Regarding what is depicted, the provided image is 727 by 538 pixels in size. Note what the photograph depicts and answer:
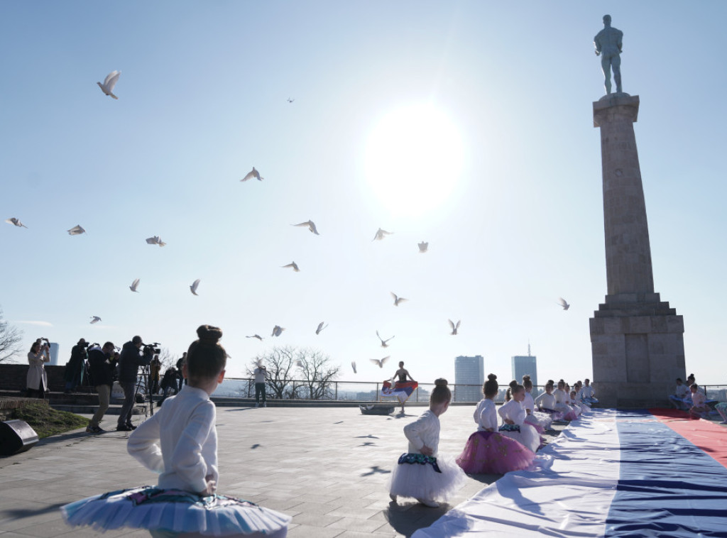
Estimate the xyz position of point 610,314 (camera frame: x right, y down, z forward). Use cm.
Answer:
(1198, 222, 2464)

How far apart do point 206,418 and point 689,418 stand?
66.6ft

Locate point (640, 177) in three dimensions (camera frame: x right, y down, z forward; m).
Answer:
(14.24, -4.73, 26.12)

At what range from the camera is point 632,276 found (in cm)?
2500

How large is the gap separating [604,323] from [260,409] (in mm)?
16606

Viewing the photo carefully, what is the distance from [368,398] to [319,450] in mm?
20742

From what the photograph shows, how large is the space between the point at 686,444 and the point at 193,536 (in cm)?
1176

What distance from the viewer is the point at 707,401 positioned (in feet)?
67.7

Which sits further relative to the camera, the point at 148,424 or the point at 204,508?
the point at 148,424

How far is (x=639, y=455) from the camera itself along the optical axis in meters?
9.62

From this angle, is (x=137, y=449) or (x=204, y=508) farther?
(x=137, y=449)

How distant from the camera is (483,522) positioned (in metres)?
5.02

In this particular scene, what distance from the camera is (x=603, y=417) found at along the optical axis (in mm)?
18453

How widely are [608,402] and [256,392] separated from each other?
16.4 metres

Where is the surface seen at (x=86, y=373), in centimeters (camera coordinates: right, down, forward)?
(-1008, 381, 1845)

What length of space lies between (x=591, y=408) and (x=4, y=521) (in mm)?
23428

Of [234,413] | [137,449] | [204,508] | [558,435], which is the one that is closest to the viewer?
[204,508]

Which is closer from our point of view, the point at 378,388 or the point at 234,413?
the point at 234,413

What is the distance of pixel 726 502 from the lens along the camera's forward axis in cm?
588

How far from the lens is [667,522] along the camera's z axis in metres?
5.11

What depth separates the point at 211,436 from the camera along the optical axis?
9.75 feet

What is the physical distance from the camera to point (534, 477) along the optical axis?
7.49 m

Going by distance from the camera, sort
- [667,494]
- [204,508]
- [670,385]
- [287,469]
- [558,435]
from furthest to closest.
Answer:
[670,385] → [558,435] → [287,469] → [667,494] → [204,508]
